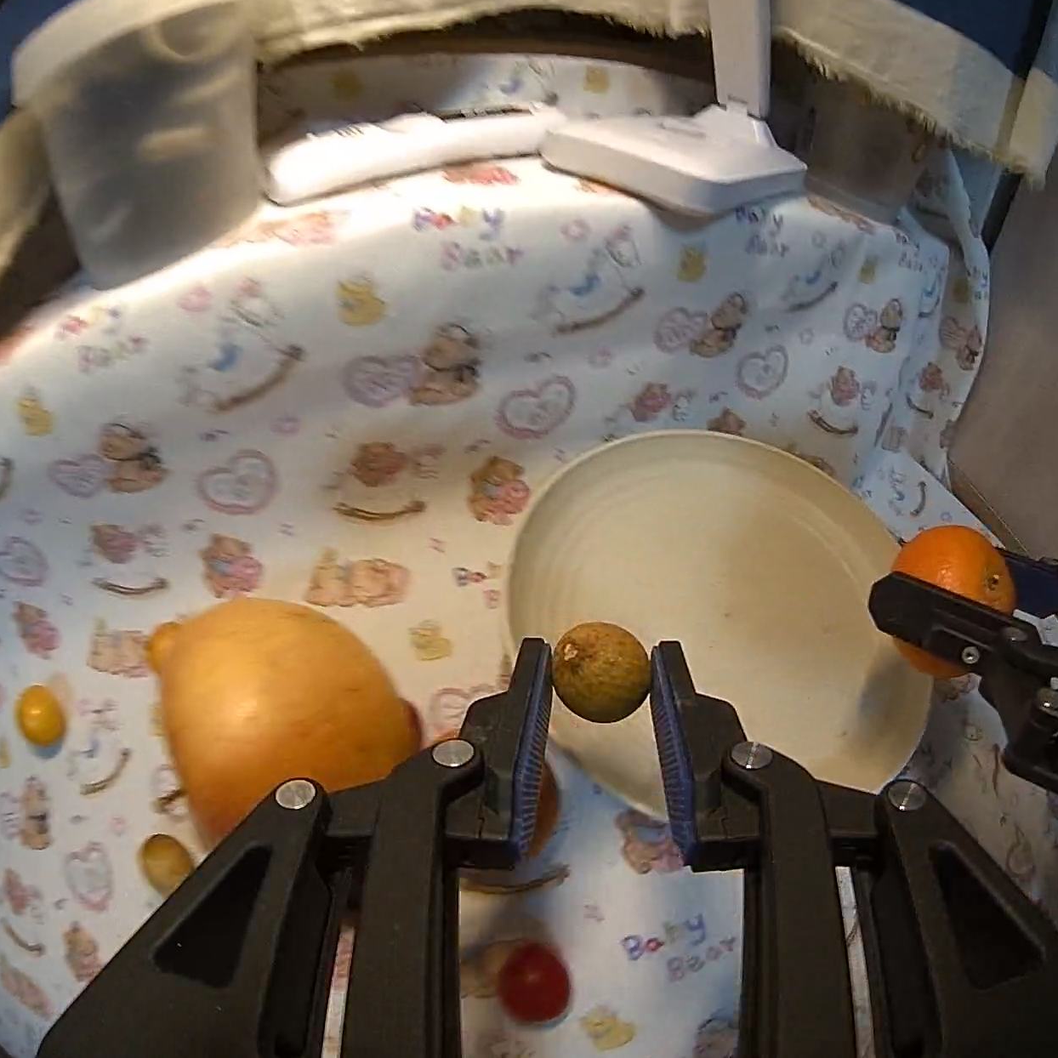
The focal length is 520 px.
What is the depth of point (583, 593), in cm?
22.1
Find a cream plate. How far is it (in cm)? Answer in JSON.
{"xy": [713, 541], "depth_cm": 24.5}
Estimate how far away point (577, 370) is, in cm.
21.8
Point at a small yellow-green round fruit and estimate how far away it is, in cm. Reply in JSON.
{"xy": [599, 660], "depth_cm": 11.5}
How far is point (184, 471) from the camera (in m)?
0.15
